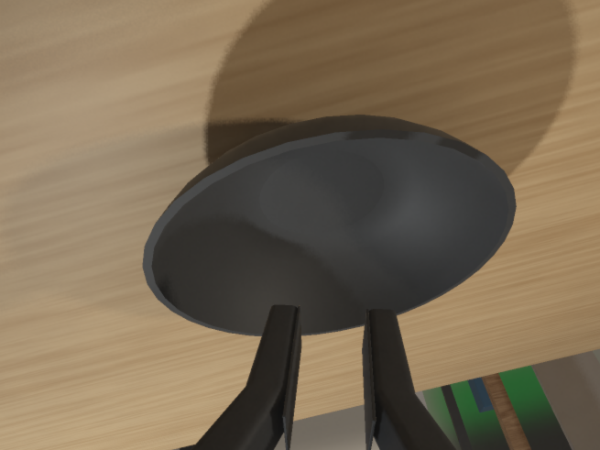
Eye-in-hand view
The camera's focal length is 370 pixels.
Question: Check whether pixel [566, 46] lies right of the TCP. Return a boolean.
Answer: True

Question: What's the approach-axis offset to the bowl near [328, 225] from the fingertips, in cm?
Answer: About 9.1 centimeters.

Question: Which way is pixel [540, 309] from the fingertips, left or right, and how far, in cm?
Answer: Right 21.7 centimeters.

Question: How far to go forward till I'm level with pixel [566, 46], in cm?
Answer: About 8.5 centimeters.

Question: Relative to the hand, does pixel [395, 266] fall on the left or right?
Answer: Right.

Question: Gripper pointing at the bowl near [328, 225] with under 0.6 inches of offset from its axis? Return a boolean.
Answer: False

